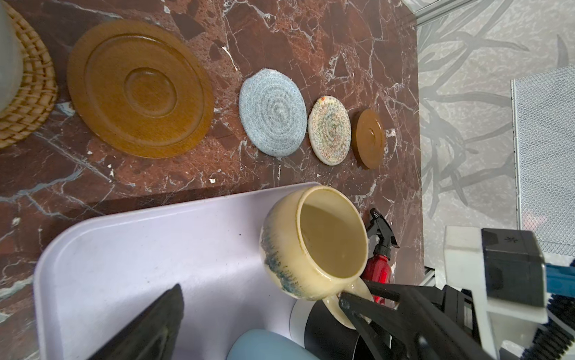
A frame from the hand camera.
**depth from camera for point (380, 30)
In centimeters, please.**
50.0

**depth from camera for point (390, 146)
In centimeters, please.**
52.9

**Is point (47, 285) nearer to the point the photo was taken from than point (278, 315)? (Y/N)**
Y.

**From point (380, 30), how far is point (290, 344)? In centimeters, please.**
57.4

**camera to point (290, 344) distance pls
In centimeters, please.**
24.7

